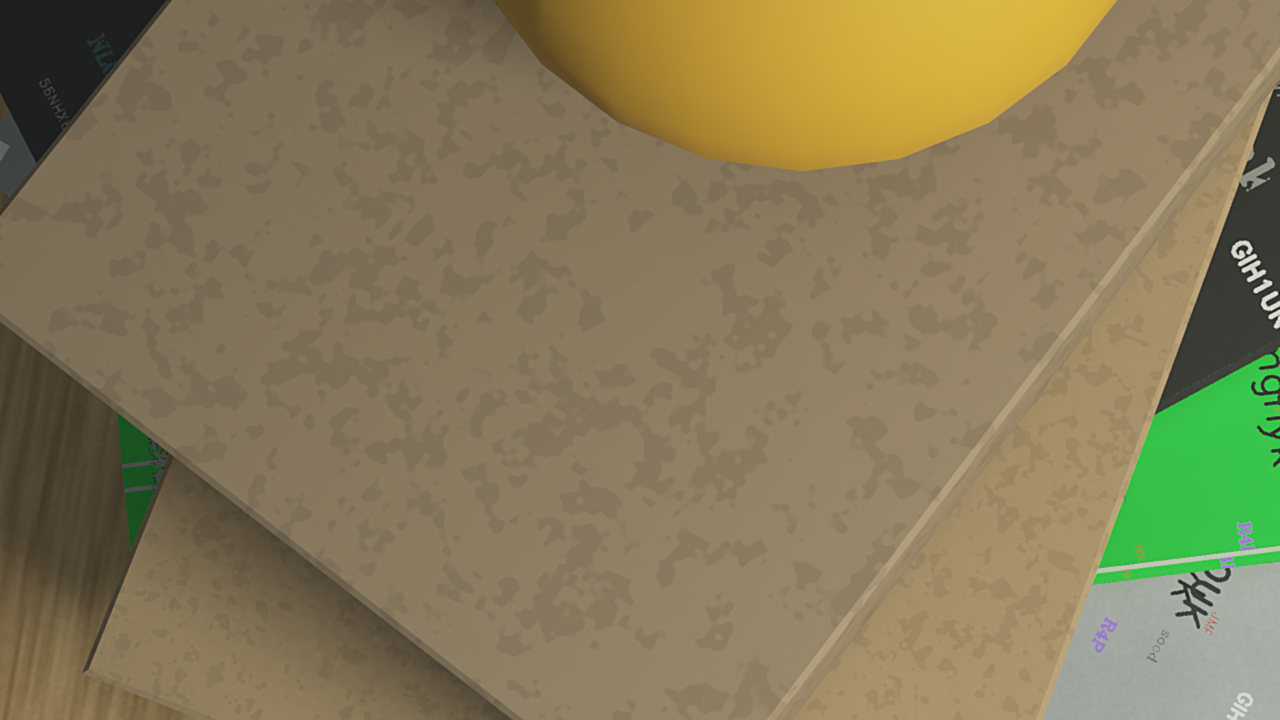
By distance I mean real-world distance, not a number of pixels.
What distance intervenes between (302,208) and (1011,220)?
0.279 ft

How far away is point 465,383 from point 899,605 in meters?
0.068

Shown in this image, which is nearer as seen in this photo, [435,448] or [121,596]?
[435,448]

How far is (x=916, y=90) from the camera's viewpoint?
15.15 inches

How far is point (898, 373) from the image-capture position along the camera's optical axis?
17.07 inches

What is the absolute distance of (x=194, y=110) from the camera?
44.3 centimetres

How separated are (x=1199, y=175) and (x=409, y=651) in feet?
0.385

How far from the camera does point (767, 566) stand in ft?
1.414

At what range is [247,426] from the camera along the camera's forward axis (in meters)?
0.437

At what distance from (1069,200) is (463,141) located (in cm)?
7.3

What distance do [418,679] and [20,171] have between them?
0.130 metres

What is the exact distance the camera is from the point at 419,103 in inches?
17.40

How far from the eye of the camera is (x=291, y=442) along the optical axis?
437 mm

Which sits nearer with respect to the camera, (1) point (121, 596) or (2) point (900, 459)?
(2) point (900, 459)

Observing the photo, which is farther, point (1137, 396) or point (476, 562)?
point (1137, 396)

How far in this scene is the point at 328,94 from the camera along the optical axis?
0.443 metres

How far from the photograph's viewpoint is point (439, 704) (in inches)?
18.45

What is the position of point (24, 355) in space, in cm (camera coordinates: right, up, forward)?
(-9.8, 0.1, 58.2)

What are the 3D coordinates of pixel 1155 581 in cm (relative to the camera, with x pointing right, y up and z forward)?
(7.6, -3.3, 53.8)

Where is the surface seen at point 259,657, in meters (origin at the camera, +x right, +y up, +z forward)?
(-0.049, -0.038, 0.471)
